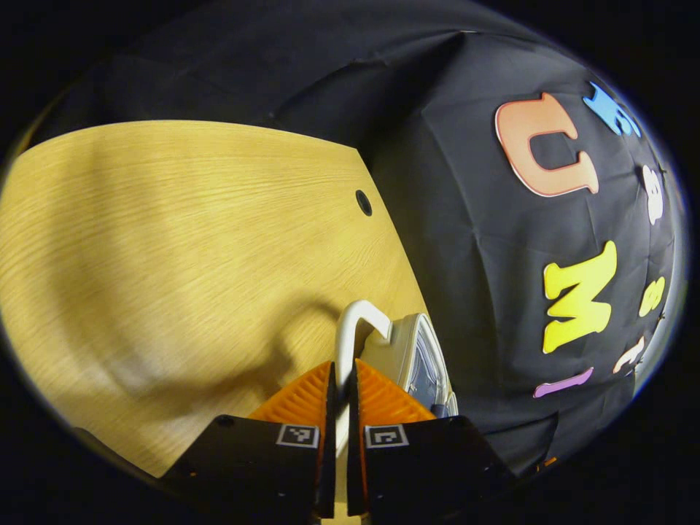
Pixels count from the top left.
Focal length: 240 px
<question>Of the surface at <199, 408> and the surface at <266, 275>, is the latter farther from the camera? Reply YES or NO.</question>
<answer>YES</answer>
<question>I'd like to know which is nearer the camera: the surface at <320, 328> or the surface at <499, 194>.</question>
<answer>the surface at <320, 328></answer>
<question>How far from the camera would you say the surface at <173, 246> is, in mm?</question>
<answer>around 108mm</answer>
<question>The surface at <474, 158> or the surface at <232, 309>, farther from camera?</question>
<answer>the surface at <474, 158></answer>
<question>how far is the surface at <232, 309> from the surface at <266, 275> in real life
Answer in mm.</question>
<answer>around 43mm</answer>
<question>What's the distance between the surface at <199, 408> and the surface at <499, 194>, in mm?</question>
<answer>around 574mm</answer>
